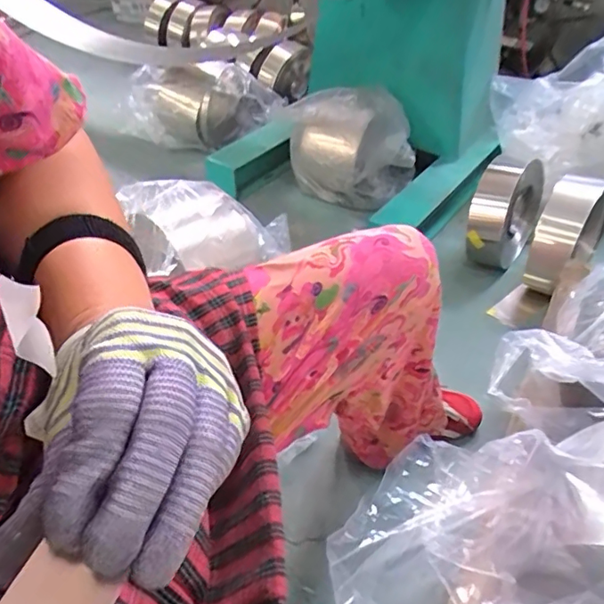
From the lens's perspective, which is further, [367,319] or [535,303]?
[535,303]

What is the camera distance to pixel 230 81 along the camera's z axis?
59.20 inches

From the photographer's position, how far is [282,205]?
4.834ft

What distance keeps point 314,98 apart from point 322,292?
1.002 metres

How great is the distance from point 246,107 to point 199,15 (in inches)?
23.76

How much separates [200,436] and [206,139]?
56.14 inches

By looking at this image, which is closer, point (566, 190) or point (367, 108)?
point (566, 190)

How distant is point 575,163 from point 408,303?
2.926ft

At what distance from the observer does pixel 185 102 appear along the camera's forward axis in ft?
4.986

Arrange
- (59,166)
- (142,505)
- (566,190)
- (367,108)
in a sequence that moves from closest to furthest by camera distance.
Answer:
(142,505)
(59,166)
(566,190)
(367,108)

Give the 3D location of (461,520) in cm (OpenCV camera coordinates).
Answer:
(16.7, 22.8, 55.4)

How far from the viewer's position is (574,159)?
3.801 feet

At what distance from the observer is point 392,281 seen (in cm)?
47.5

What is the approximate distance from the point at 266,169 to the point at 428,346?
100.7 centimetres

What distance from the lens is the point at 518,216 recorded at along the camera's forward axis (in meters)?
1.138

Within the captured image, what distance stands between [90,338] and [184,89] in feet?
4.815

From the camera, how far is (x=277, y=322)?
17.32 inches

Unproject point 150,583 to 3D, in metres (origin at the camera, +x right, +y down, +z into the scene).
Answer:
(-0.049, 0.091, 0.172)

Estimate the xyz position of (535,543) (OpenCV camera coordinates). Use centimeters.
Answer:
(18.1, 18.7, 41.2)

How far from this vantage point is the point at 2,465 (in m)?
0.259

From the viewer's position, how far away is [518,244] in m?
1.154

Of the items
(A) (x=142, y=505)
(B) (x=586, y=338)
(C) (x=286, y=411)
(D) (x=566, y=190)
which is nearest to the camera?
(A) (x=142, y=505)

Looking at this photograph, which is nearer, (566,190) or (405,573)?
(405,573)
